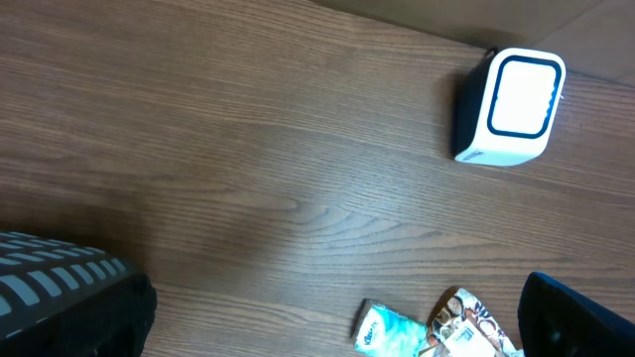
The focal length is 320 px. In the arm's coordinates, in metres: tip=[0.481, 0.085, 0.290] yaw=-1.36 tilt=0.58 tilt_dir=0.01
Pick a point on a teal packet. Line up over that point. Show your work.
Teal packet: at (389, 336)
Going straight down, the gripper lands at: (285, 234)
Offset right in the picture ≈ 0.117 m
Offset up in the picture ≈ -0.113 m
Picture right, in the arm's axes = (cos(yaw), sin(yaw)) = (cos(-1.36), sin(-1.36)) = (0.209, -0.978)
Picture up, in the arm's axes = (-sin(yaw), cos(yaw)) = (0.978, 0.209)
Move = offset right * picture right + offset up * picture up = 0.117 * (0.209, -0.978) + (-0.113) * (0.978, 0.209) = (-0.086, -0.138) m
Goal = tip + move = (0.481, 0.085) + (-0.086, -0.138) = (0.395, -0.053) m
Length of the move = sqrt((-0.086)^2 + (-0.138)^2) = 0.163 m
Lined up before moving (within 0.02 m)? 0.163 >= 0.02, so no
